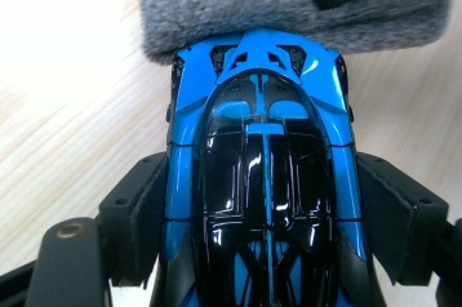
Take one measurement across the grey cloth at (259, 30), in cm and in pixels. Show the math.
Real size: about 13.7 cm
Edges: (143, 30), (443, 30)
Size in the image = 443 - 143 = 300 px
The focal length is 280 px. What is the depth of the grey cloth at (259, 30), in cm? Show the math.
Distance = focal length * real size / size in the image = 280 * 13.7 / 300 = 12.8 cm
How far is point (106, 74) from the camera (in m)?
0.218
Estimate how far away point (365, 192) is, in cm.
8.0
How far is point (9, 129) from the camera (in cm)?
19.6
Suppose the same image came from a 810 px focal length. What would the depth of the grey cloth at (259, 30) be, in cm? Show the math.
Distance = focal length * real size / size in the image = 810 * 13.7 / 300 = 37.0 cm
